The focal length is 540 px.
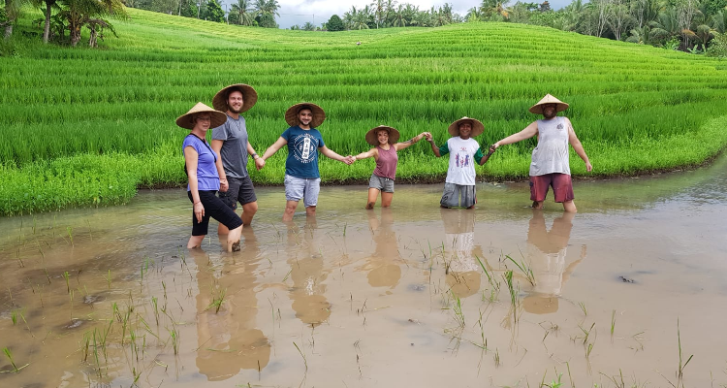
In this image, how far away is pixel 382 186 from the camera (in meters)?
6.06

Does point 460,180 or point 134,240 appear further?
point 460,180

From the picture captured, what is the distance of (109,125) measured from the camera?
355 inches

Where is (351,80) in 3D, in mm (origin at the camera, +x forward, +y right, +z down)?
(14445, -323, -3007)

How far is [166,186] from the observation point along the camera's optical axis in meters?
7.43

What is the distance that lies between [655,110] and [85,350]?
11.5m

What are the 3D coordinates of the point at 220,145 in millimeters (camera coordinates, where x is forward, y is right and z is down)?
(4828, -1272, -427)

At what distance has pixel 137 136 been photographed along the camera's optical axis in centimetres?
846

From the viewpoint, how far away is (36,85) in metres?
12.9

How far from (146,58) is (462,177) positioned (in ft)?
51.5

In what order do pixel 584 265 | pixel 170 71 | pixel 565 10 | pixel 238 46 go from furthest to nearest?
pixel 565 10, pixel 238 46, pixel 170 71, pixel 584 265

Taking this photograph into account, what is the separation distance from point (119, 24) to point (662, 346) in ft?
112

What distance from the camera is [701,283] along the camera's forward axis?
3453 mm

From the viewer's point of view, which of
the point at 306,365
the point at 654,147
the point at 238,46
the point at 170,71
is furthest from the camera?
the point at 238,46

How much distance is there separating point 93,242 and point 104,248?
25cm

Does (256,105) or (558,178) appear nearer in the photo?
(558,178)

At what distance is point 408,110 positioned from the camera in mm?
10594

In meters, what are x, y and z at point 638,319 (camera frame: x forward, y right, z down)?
(2.91, 1.47, 0.67)

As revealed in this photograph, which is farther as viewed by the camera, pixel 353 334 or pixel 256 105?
pixel 256 105

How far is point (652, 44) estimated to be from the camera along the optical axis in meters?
46.5

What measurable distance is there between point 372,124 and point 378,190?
372 centimetres

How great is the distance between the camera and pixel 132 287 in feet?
11.6

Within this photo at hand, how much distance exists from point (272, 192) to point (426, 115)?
14.3 feet
